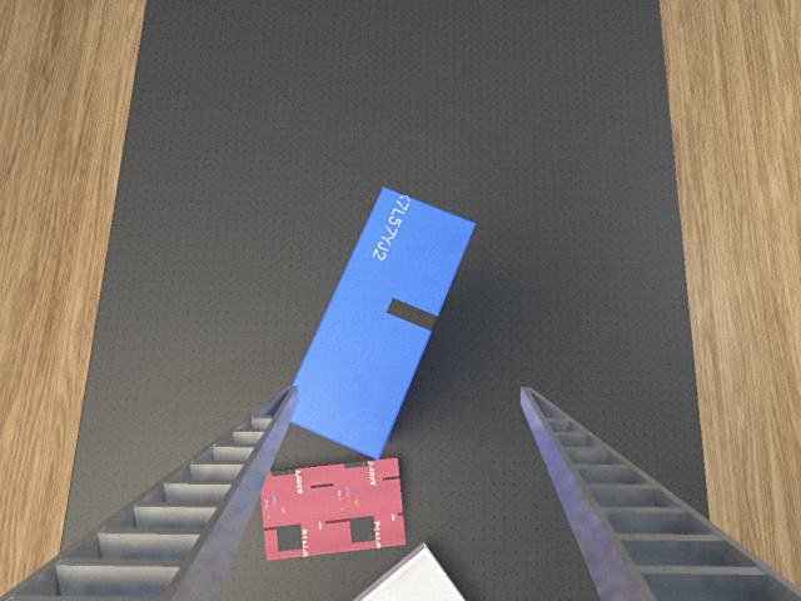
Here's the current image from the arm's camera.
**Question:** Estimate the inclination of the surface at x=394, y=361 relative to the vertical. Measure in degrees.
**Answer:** 90

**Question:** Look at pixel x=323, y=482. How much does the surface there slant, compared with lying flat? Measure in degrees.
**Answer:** 12

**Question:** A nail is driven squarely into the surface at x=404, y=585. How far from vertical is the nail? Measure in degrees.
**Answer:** 0

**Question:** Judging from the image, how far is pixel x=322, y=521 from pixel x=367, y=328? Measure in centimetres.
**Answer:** 25.0

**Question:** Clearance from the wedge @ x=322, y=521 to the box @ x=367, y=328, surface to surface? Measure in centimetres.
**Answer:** 1.0

